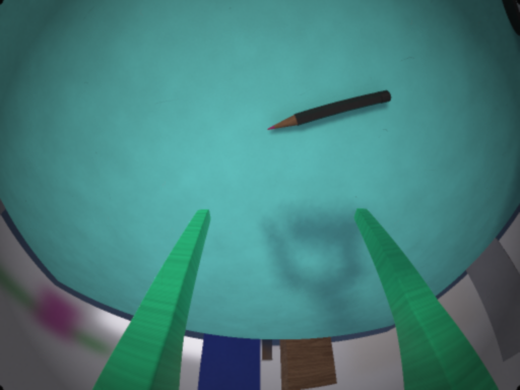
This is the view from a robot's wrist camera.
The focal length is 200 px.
- Which is closer to the end-of-arm tool, the pencil at 334,109 or pixel 372,173?
= pencil at 334,109
- Where does pixel 194,308 sit, left or right, with respect to the gripper?
= left
- Forward distance along the approach axis, fingertips to pixel 328,282? Measure in centimetres. Leave out the unit.
= 8.1
- How far must the end effector move forward until its tips are level with pixel 194,308? Measure in centimetres. Leave out the unit.
= 8.5
